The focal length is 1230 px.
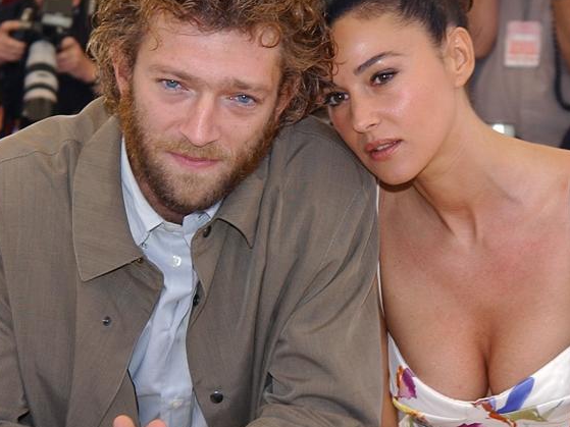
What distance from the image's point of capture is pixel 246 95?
177 cm

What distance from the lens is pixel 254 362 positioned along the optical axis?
1.82 metres

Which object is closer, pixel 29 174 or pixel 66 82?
pixel 29 174

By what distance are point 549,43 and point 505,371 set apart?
210cm

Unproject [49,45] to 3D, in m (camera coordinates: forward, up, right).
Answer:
(3.86, 0.53, -0.74)

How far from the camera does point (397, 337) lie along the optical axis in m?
2.06

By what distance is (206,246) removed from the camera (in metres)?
1.78

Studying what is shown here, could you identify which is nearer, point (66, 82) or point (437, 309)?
point (437, 309)

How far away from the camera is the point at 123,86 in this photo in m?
1.88

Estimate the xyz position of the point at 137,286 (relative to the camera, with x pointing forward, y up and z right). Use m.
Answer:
(1.77, -0.11, -0.21)

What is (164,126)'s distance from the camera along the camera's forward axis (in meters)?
1.76

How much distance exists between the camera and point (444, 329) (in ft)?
6.60

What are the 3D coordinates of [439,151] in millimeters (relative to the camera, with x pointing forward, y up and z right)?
(1978, 100, 249)

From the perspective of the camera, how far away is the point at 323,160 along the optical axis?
6.26ft

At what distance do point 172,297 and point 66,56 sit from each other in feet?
7.20

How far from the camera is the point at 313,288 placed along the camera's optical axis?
5.84ft

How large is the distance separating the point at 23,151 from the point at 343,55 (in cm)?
51

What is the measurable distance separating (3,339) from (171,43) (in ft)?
1.59

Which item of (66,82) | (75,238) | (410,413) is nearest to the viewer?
(75,238)

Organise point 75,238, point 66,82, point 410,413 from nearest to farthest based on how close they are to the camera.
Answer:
point 75,238 < point 410,413 < point 66,82

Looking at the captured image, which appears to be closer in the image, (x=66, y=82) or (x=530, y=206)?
(x=530, y=206)

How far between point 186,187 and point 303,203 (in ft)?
0.60

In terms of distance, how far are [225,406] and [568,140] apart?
2.24 meters
